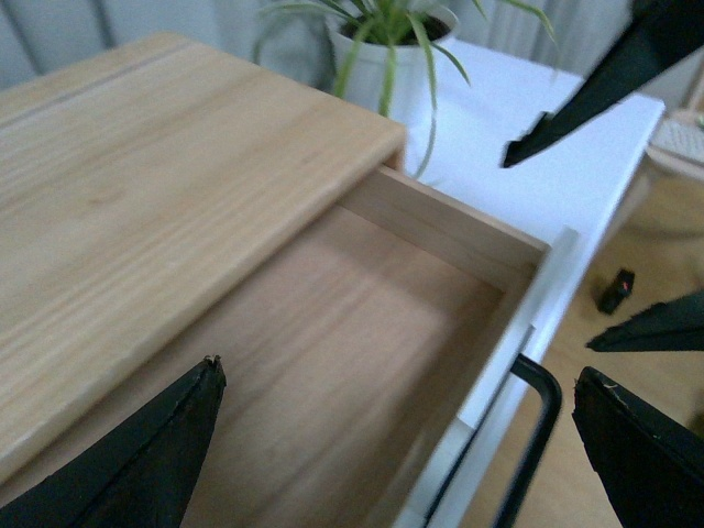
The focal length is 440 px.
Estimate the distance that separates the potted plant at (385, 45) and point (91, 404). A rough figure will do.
about 0.55m
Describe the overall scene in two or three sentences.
An open, empty wooden drawer with a white front and a black handle sits beneath a light wooden top. Dark pointed gripper fingers reach into the view from the bottom and right edges. Behind the drawer, a green leafy plant in a white pot stands on a white surface in front of pale curtain-like folds.
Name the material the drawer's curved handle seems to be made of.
Black metal or plastic
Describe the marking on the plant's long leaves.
The leaves have lengthwise stripes in lighter and darker green.
